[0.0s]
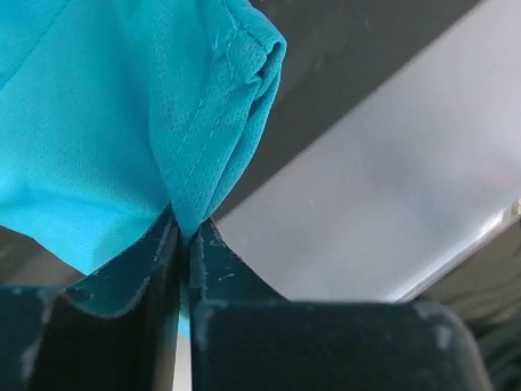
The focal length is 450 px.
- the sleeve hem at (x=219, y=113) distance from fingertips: 1.5 inches
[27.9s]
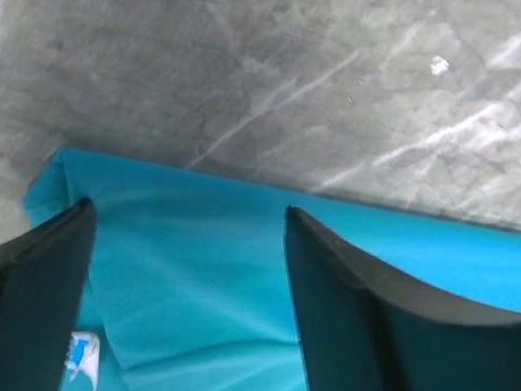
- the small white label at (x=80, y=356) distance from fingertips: 3.6 inches
